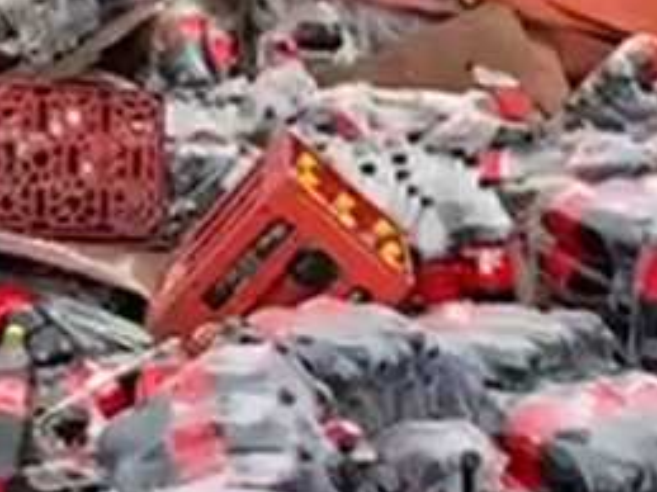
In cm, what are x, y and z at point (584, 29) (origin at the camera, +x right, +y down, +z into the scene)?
(72, -61, 677)

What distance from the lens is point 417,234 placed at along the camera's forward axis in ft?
16.0

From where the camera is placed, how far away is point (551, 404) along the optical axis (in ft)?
13.2

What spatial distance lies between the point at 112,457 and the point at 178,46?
286 cm

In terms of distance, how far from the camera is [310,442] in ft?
12.7

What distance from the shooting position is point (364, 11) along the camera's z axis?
709cm

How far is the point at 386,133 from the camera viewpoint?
5684 mm

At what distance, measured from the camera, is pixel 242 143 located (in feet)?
18.5

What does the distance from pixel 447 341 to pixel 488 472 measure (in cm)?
48

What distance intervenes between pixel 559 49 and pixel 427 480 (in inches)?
119

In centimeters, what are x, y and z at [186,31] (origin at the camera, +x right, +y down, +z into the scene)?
(-40, -61, 677)

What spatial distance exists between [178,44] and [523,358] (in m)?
2.64

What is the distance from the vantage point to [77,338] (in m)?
4.65

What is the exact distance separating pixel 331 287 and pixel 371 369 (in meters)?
0.50

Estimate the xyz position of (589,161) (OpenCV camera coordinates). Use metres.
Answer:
(0.58, -0.19, 5.31)

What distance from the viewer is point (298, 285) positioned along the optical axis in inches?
183

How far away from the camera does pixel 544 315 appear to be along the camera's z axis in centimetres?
461
